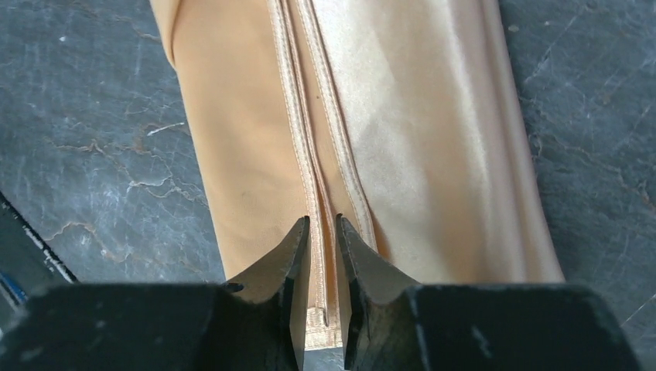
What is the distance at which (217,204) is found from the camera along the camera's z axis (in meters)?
0.189

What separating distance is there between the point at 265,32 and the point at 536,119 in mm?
134

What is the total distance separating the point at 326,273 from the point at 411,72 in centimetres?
10.4

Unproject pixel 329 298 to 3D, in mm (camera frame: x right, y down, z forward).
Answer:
(2, 57, 171)

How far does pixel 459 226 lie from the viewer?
0.140 m

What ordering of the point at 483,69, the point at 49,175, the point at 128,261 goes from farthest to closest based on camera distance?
the point at 49,175, the point at 128,261, the point at 483,69

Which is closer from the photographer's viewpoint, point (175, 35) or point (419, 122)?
point (419, 122)

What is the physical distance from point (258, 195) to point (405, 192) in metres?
0.078

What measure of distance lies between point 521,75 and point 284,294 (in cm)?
13.1

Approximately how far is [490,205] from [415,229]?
34 millimetres

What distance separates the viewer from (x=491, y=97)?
0.128m

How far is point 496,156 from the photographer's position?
5.05 inches

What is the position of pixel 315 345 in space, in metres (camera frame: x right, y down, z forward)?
(-0.006, 0.084, 0.178)

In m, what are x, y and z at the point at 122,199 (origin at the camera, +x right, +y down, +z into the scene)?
(-0.147, 0.009, 0.240)

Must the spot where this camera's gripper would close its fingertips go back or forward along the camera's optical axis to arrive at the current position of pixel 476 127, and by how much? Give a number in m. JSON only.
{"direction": "back", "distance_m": 0.020}

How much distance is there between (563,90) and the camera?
0.132 meters

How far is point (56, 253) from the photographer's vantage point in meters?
0.279

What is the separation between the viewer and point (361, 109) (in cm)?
15.6

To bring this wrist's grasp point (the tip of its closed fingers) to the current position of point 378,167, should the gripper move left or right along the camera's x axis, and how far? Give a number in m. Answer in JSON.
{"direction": "right", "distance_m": 0.026}

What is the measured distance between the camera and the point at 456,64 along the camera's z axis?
130 millimetres

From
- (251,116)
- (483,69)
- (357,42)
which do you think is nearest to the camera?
(483,69)

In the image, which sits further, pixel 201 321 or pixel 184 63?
pixel 184 63

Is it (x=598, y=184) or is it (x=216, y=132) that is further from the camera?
(x=216, y=132)

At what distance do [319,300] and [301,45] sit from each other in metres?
0.129

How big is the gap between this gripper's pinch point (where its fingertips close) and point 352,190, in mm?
23

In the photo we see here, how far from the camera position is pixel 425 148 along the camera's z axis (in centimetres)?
14.3

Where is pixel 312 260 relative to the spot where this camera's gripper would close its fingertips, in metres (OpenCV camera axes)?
(-0.005, 0.021, 0.022)
